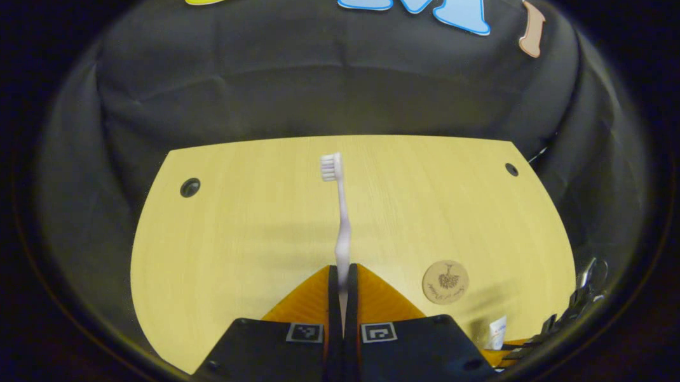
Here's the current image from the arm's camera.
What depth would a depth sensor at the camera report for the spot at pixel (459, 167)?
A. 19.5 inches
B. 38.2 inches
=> A.
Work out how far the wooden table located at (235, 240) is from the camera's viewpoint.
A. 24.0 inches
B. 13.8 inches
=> B.
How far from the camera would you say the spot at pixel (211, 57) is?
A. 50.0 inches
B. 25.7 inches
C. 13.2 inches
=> C.
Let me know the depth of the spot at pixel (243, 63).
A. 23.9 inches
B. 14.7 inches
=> B.
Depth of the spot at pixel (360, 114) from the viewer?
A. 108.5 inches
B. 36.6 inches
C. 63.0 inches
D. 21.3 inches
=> D.
